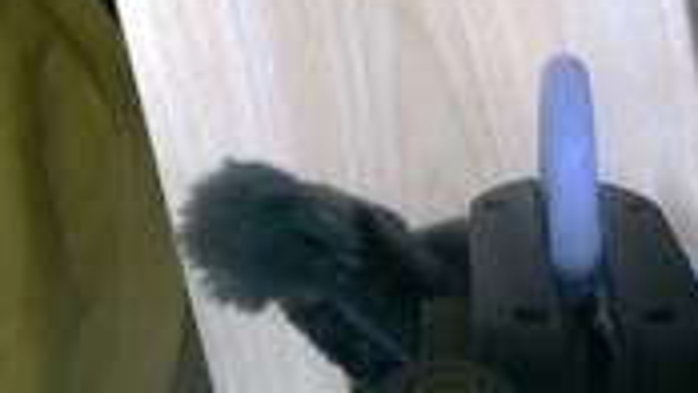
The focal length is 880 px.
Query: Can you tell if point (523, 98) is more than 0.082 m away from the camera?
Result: Yes.
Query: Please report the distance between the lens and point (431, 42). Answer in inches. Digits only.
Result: 8.3
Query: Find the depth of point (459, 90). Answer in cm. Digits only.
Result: 21.0
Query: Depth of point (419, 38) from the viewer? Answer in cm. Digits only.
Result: 21.1
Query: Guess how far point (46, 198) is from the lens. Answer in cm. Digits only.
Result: 29.3
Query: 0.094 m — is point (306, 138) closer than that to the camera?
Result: No.
